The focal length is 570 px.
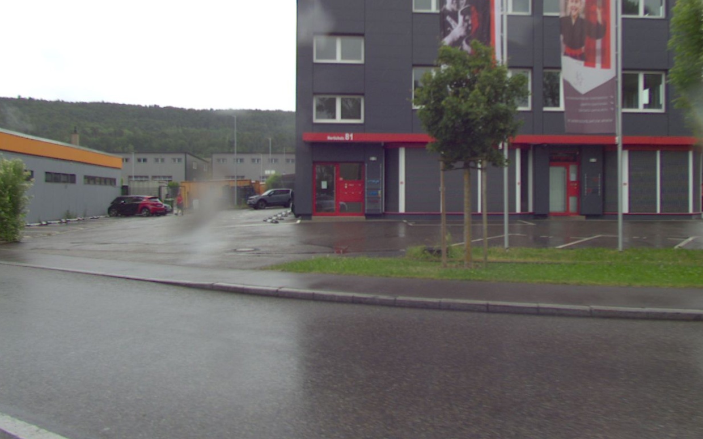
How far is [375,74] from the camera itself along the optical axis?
23682mm

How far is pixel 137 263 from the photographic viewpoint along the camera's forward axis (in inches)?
491

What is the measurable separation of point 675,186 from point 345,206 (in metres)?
14.9

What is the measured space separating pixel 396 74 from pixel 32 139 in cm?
2076

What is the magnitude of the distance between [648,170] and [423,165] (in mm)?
9681

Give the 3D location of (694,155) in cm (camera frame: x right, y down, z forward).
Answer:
(1481, -268, 2393)

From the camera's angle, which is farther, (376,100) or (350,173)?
(350,173)

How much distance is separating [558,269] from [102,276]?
26.5 ft

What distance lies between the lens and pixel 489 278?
8.30 m

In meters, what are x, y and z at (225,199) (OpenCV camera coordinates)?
(-11.58, -1.84, 52.61)

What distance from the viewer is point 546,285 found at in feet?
25.7

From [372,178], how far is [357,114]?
365cm

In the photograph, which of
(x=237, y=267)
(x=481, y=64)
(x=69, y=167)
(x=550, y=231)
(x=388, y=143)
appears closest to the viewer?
(x=481, y=64)

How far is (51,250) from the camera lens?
53.0ft

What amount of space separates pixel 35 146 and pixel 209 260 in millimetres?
24353

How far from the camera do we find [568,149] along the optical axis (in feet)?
79.9

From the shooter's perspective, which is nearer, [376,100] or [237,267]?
[237,267]

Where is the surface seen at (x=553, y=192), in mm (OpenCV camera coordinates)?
(8874, -1177, 24656)

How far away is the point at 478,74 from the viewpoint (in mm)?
9535

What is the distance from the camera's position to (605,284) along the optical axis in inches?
309

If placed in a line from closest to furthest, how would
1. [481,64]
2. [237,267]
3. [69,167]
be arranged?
[481,64] < [237,267] < [69,167]

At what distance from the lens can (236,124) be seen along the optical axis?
5098 centimetres

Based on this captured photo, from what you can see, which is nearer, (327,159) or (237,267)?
(237,267)
